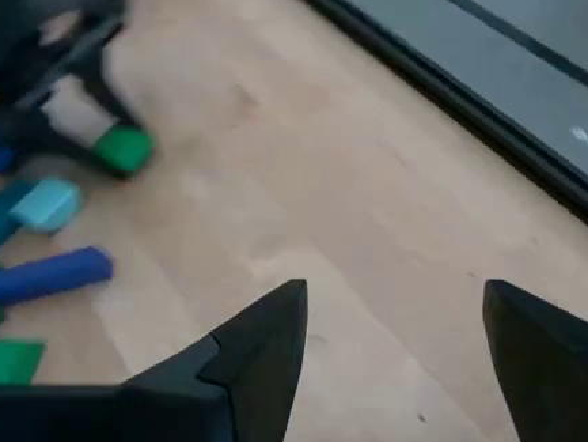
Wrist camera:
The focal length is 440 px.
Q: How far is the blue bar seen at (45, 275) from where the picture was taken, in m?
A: 0.281 metres.
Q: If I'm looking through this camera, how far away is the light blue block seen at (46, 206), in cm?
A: 31.1 centimetres.
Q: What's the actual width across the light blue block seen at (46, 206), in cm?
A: 4.2 centimetres.
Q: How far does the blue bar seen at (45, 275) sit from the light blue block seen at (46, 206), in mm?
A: 58 millimetres.
